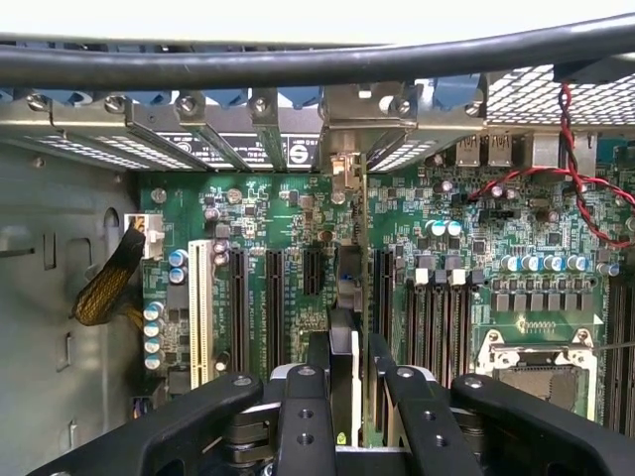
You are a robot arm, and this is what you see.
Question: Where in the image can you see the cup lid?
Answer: cup lid not visible

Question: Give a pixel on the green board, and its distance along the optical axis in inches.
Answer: <289, 203>, 8.7 inches

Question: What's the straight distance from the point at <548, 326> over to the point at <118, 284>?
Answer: 9.2 inches

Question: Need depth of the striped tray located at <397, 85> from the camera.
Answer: no striped tray in view

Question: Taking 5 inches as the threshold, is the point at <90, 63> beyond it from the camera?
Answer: no

